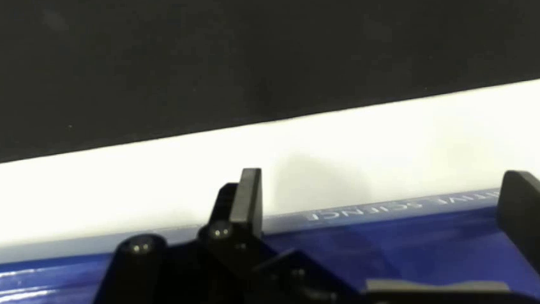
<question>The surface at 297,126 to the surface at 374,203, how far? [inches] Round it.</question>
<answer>Around 2 inches.</answer>
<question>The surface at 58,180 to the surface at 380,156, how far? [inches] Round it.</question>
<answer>Around 5 inches.</answer>
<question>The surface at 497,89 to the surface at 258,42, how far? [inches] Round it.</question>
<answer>Around 5 inches.</answer>
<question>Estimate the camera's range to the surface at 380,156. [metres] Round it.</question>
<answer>0.21 metres.</answer>
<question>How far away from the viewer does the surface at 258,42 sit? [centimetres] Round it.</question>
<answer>Close to 20 centimetres.</answer>
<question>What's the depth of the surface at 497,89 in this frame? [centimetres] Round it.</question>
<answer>It's 22 centimetres away.</answer>
